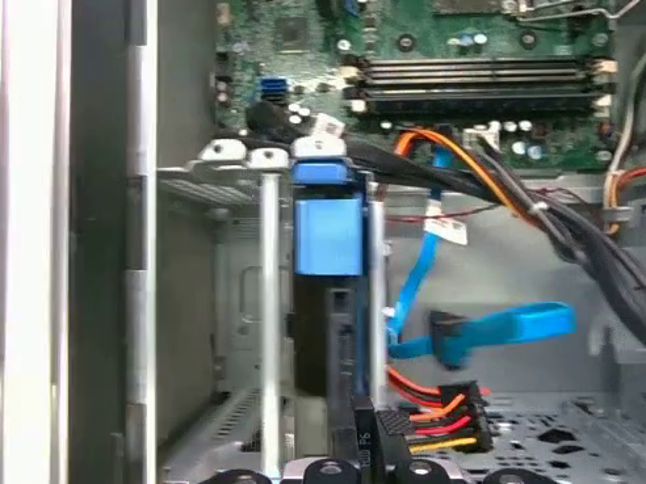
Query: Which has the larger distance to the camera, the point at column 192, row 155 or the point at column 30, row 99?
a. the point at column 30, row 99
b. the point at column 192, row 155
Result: a
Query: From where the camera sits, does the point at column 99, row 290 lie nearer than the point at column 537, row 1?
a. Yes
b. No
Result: a
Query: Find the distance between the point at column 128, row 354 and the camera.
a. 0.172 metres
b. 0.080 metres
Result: a
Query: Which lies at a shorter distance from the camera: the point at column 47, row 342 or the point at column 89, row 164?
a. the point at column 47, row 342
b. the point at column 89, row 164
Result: b
